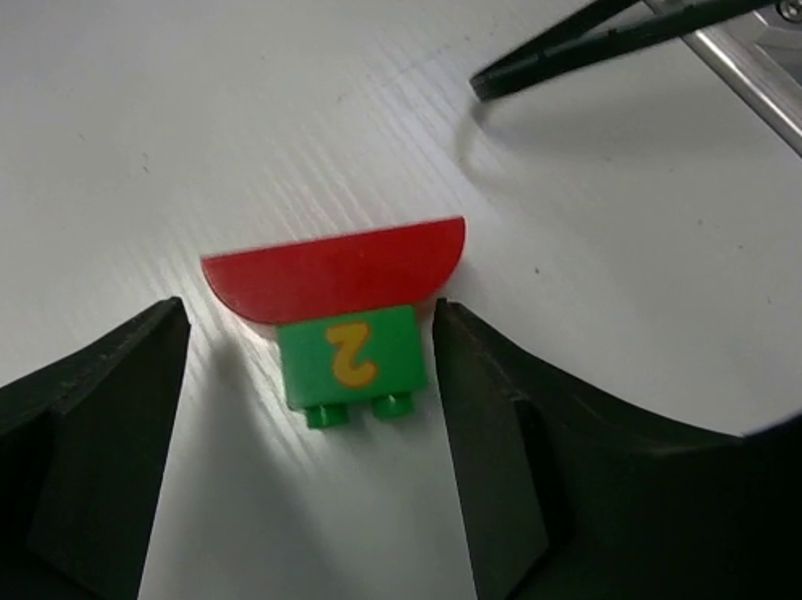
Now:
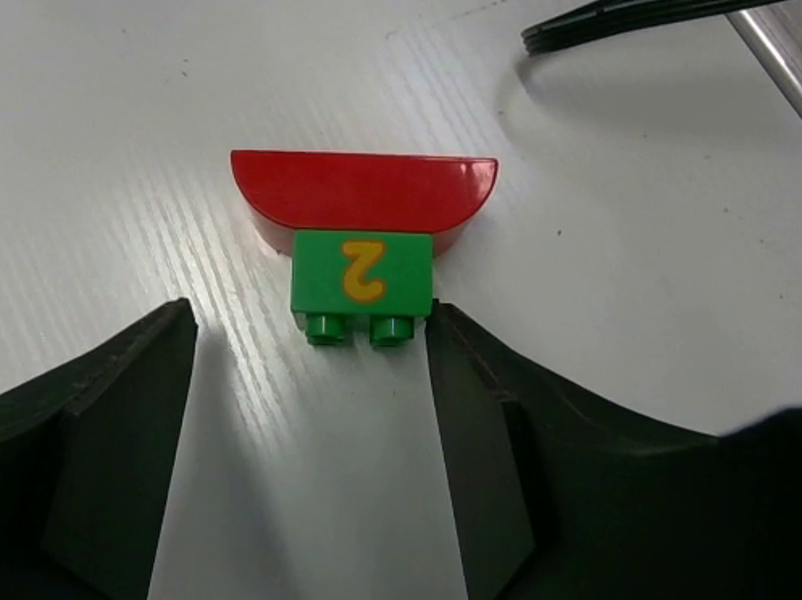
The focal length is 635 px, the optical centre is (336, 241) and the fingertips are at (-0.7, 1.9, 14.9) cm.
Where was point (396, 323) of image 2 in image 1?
[394, 399]
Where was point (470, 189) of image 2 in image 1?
[442, 252]
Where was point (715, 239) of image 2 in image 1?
[695, 253]
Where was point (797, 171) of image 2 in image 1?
[766, 173]
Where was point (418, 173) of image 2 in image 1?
[388, 245]
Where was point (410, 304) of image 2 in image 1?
[404, 381]
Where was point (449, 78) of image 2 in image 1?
[406, 133]
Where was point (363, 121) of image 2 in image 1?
[327, 190]
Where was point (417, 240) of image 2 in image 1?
[398, 313]
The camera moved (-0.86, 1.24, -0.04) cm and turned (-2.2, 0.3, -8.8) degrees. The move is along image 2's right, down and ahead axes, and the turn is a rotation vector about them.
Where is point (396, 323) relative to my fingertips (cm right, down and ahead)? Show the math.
Match in image 1: (394, 399)
Lens distortion: small
Without the rotation = (394, 399) rotated by (2.2, -0.3, 8.8) degrees = (367, 380)
Disparity in y = 380 - 323 = 57 px
Pixels from centre = 380 - 241 = 139 px
Depth = (focal length * move down - pixels from centre * move ahead) / disparity = (635 * 1.24 - 139 * (-0.04)) / 57 = (787.4 - (-5.56)) / 57 = 792.96 / 57 = 13.9 cm
Right of the camera = (x - centre x) * depth / focal length = (396 - 336) * 13.9 / 635 = 1.3 cm
Down from the camera = (y - centre y) * depth / focal length = (323 - 241) * 13.9 / 635 = 1.8 cm
From the fingertips = (right, down, depth) - fingertips = (1.3, 1.8, 13.9) - (-0.7, 1.9, 14.9) = (2.0, -0.1, -1.0) cm
Between the fingers? yes
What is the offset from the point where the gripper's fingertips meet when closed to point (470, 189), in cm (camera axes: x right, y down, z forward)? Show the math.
Match in image 1: (442, 252)
Lens distortion: small
Without the rotation = (442, 252) rotated by (2.2, -0.3, 8.8) degrees = (437, 244)
Disparity in y = 244 - 189 = 55 px
Pixels from centre = 244 - 241 = 3 px
Depth = (focal length * move down - pixels from centre * move ahead) / disparity = (635 * 1.24 - 3 * (-0.04)) / 55 = (787.4 - (-0.12)) / 55 = 787.52 / 55 = 14.3 cm
Right of the camera = (x - centre x) * depth / focal length = (470 - 336) * 14.3 / 635 = 3.0 cm
Down from the camera = (y - centre y) * depth / focal length = (189 - 241) * 14.3 / 635 = -1.2 cm
From the fingertips = (right, down, depth) - fingertips = (3.0, -1.2, 14.3) - (-0.7, 1.9, 14.9) = (3.7, -3.1, -0.6) cm
Between the fingers? no
